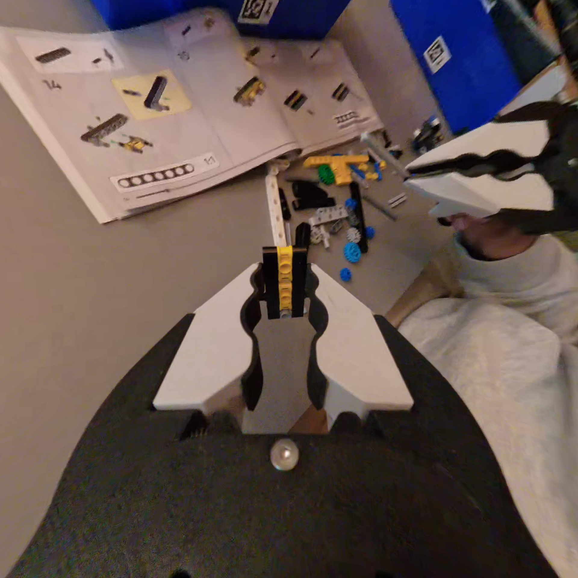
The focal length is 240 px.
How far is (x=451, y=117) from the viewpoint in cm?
46.8

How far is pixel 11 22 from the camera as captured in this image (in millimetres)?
152

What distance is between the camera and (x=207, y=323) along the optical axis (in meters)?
0.089

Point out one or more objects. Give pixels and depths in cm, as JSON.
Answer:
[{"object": "open instruction booklet", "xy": [156, 109], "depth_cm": 18.4}, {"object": "tabletop", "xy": [94, 281], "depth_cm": 14.9}, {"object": "yellow sub-assembly", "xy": [337, 165], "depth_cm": 27.6}, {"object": "white beam", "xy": [275, 206], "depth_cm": 22.1}]

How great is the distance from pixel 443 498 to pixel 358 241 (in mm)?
250

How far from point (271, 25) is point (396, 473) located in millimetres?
373

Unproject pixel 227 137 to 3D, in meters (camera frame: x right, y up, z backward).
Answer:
(-0.051, 0.126, -0.202)

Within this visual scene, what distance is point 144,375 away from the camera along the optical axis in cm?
7.1

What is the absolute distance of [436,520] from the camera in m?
0.042

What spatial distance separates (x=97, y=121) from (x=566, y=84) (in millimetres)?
1868

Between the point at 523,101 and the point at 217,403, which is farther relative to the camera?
the point at 523,101

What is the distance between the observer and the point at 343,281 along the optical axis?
25.6cm

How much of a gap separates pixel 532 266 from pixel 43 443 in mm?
410

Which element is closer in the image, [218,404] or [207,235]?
[218,404]

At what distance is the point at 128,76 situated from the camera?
0.585 feet

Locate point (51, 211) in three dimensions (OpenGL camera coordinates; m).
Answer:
(-0.141, 0.046, -0.145)

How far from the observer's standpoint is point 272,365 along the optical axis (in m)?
0.198

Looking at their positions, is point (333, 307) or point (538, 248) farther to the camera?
point (538, 248)
